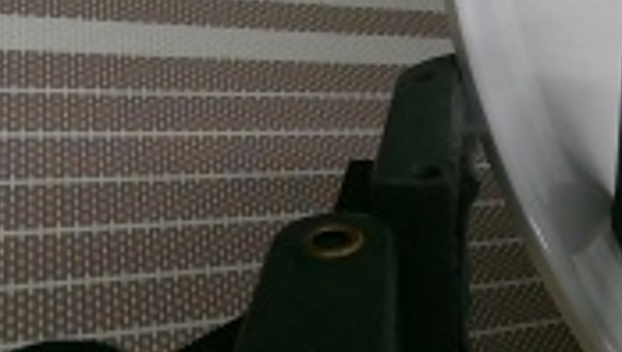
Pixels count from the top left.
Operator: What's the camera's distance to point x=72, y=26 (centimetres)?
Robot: That's 22.4 cm.
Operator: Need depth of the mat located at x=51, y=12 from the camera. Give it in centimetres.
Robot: Roughly 22.4 cm.
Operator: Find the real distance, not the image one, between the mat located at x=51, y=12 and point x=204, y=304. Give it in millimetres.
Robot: That's roughly 91 mm.
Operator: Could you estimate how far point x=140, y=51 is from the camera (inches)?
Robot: Close to 8.9 in.
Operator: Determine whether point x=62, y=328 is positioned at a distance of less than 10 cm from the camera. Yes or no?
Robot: no
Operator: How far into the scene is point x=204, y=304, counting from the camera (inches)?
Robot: Maybe 7.9 in.
